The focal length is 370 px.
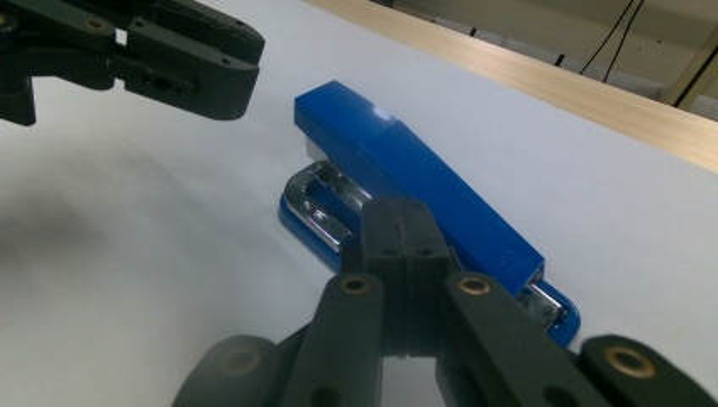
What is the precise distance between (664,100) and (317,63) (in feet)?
4.124

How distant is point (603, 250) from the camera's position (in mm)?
168

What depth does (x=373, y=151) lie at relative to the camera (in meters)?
0.133

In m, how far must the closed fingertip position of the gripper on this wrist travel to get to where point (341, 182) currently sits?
0.052

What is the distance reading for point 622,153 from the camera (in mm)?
213

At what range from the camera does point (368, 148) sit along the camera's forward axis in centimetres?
13.4

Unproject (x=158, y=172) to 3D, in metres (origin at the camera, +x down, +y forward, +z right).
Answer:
(-0.017, 0.205, -0.112)

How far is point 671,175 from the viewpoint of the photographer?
0.200 metres

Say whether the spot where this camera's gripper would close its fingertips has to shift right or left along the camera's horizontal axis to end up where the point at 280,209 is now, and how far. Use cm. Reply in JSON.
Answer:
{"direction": "left", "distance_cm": 4.6}

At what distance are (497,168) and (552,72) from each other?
17.8 centimetres

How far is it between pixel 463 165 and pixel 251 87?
0.125m

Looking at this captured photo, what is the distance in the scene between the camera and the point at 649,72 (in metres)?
1.081

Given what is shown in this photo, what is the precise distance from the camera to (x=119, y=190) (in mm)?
196

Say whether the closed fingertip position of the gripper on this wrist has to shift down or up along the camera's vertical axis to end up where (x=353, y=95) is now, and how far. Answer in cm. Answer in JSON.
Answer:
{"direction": "up", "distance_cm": 5.0}

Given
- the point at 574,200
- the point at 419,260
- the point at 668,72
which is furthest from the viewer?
the point at 668,72

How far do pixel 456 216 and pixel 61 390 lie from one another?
151 mm

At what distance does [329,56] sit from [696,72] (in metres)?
1.225

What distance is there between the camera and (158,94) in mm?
124

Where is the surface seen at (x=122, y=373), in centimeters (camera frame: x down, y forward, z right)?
(6.2, 13.3, -8.6)

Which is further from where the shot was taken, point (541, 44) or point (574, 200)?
point (541, 44)

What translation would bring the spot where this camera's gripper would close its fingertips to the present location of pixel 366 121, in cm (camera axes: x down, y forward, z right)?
(-3.8, 2.9, -0.6)

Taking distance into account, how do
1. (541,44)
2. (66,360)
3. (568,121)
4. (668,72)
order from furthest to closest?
(541,44)
(668,72)
(568,121)
(66,360)

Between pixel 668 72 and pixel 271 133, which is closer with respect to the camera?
pixel 271 133

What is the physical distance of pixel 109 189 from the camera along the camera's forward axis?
7.75 inches

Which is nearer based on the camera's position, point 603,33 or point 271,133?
point 271,133

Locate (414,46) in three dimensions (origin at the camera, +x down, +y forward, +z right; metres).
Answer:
(-0.151, 0.356, 0.054)

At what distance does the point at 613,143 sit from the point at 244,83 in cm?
21.4
